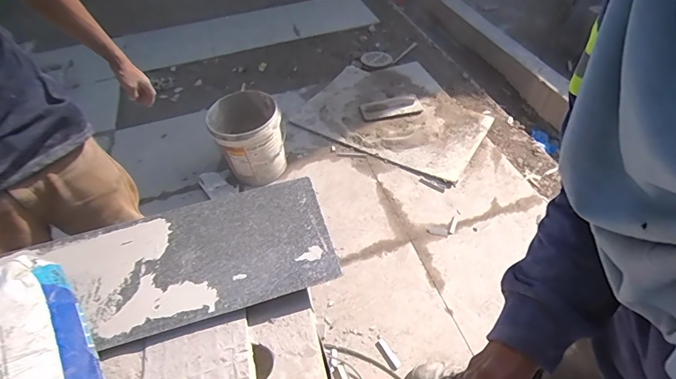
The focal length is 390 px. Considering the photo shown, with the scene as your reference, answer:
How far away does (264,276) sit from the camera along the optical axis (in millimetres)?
537

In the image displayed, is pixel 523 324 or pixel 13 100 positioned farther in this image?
pixel 13 100

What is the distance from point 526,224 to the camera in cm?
148.2

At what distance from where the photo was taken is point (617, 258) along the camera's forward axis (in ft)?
0.76

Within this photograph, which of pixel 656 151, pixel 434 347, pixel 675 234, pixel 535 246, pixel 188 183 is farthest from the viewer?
pixel 188 183

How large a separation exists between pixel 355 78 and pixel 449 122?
2.177 ft

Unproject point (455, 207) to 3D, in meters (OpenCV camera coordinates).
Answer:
(0.477, 0.075, 1.570)

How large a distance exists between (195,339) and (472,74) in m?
2.28

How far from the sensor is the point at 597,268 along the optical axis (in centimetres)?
31.7

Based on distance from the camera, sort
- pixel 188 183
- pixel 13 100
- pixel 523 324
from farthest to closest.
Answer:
1. pixel 188 183
2. pixel 13 100
3. pixel 523 324

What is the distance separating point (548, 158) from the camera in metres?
1.80

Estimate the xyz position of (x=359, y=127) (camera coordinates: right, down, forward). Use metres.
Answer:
(0.109, -0.311, 1.935)

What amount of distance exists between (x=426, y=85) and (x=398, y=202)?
887 mm

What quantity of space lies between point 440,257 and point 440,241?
2.86 inches

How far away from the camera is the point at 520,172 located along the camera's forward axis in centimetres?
169.7

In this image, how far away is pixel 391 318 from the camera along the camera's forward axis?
1.27 m

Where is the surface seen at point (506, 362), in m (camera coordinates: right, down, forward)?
(0.138, 0.142, 0.317)

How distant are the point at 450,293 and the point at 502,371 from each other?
3.447 ft

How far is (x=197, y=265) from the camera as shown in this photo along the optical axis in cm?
55.4

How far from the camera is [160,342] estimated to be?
0.50 meters

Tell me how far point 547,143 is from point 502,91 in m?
0.48

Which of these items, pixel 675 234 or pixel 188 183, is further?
pixel 188 183

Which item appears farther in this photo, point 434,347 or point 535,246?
point 434,347
